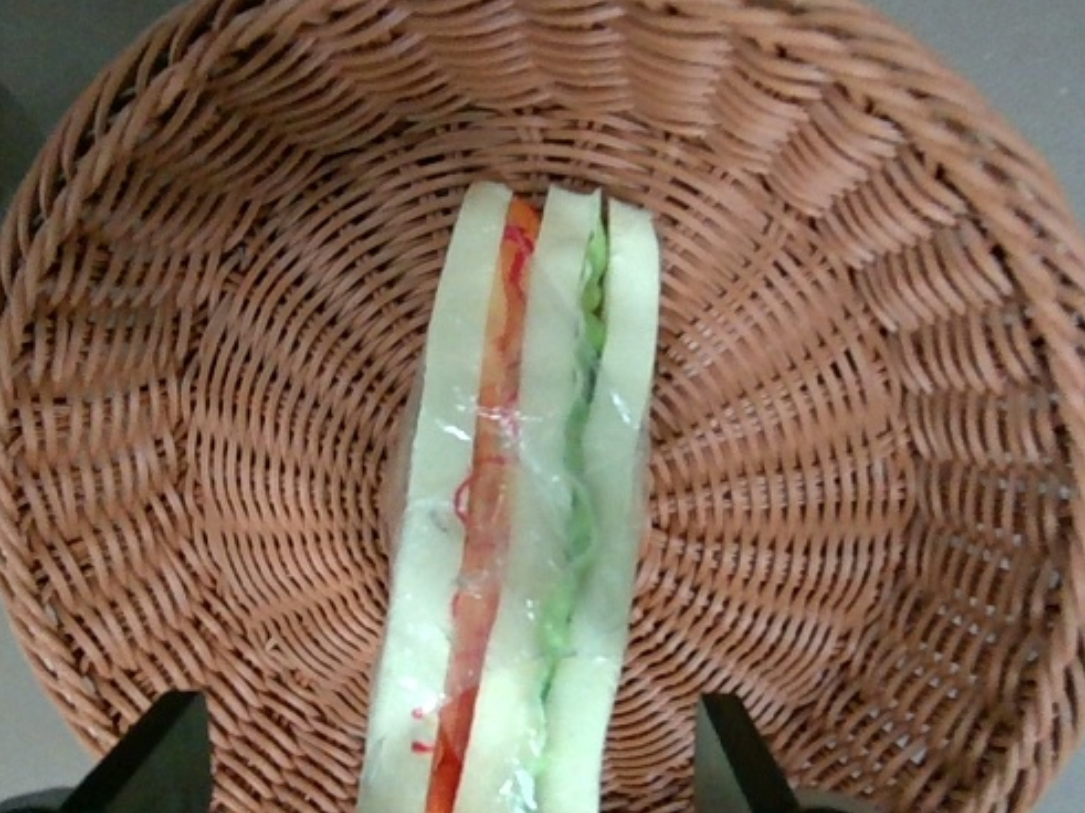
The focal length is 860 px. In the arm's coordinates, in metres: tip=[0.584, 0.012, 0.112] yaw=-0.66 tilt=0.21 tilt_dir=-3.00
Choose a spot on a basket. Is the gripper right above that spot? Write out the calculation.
Basket: pixel (902, 456)
Spot straight below the gripper: (459, 707)
Offset right in the picture: about 0.102 m
Offset up in the picture: about 0.021 m
Picture right, in the arm's axes = (cos(yaw), sin(yaw)) = (cos(-0.66), sin(-0.66)) = (0.790, -0.613)
Picture up, in the arm's axes = (-sin(yaw), cos(yaw)) = (0.613, 0.790)
Move = offset right * picture right + offset up * picture up = 0.102 * (0.790, -0.613) + 0.021 * (0.613, 0.790) = (0.093, -0.046) m
Target = tip + move = (0.584, 0.012) + (0.093, -0.046) = (0.677, -0.034) m
Distance to move = sqrt(0.093^2 + (-0.046)^2) = 0.104 m
Lined up (within 0.02 m)? 0.104 >= 0.02, so no
